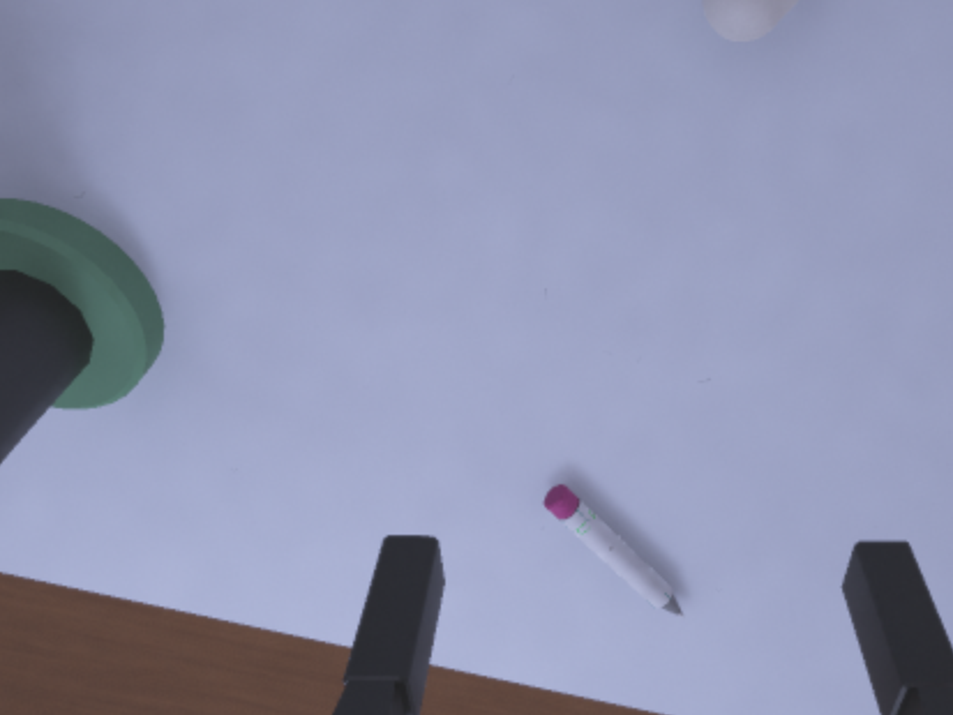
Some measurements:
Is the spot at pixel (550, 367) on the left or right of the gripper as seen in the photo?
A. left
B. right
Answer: A
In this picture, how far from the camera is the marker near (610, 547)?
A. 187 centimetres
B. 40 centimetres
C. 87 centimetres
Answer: B
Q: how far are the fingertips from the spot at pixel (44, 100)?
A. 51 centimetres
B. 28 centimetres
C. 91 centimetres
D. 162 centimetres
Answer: B
